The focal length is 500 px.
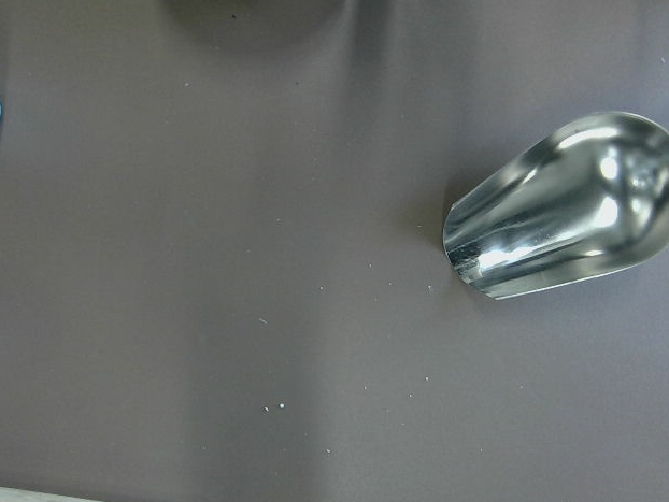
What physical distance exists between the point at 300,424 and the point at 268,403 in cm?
2.6

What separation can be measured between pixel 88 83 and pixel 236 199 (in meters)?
0.134

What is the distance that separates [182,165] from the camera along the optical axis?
1.150ft

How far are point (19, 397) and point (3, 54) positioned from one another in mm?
245

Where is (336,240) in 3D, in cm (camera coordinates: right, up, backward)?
(0.1, 0.8, -34.6)

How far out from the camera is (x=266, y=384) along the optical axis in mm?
347

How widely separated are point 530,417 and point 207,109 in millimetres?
310

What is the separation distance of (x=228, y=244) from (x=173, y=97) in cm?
11.1

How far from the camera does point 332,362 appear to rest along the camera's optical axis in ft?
1.133

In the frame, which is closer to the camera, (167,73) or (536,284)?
(536,284)

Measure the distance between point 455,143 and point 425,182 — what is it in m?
0.034

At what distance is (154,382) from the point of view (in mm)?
350

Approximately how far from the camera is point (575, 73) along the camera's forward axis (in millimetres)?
341

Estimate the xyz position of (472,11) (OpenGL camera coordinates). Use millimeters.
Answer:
(96, 167, -344)

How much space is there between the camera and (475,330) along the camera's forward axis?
0.342 m

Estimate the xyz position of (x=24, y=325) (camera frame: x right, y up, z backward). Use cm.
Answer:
(-22.0, -5.3, -35.3)

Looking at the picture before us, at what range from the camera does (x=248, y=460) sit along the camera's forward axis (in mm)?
347

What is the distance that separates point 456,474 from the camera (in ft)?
1.120

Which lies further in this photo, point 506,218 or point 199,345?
point 199,345

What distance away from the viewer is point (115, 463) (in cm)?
35.0
